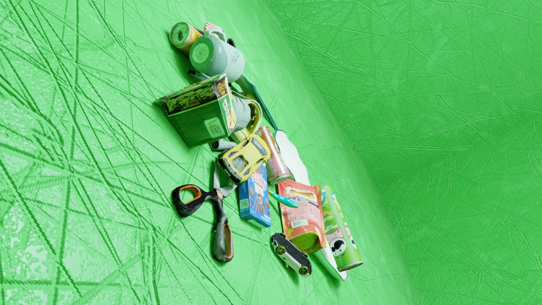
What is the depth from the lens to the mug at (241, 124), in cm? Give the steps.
Opposite edges: (240, 98), (215, 151)
True size across the line of sight: about 12.5 cm
Apparent size = sqrt((240 - 215)^2 + (151 - 98)^2) = 59 px
Focal length: about 390 px
Depth = focal length * true size / apparent size = 390 * 12.5 / 59 = 82.6 cm
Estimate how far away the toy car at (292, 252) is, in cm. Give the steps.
Opposite edges: (270, 237), (311, 273)
True size across the line of sight: about 11.7 cm
Apparent size = sqrt((311 - 270)^2 + (273 - 237)^2) = 55 px
Depth = focal length * true size / apparent size = 390 * 11.7 / 55 = 83.0 cm
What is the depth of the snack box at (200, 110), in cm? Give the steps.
Opposite edges: (156, 103), (226, 76)
True size across the line of sight: about 13.7 cm
Apparent size = sqrt((226 - 156)^2 + (103 - 76)^2) = 75 px
Depth = focal length * true size / apparent size = 390 * 13.7 / 75 = 71.2 cm
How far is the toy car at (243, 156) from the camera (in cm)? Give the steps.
Opposite edges: (224, 173), (267, 144)
True size across the line of sight: about 10.2 cm
Apparent size = sqrt((267 - 224)^2 + (173 - 144)^2) = 52 px
Depth = focal length * true size / apparent size = 390 * 10.2 / 52 = 76.5 cm
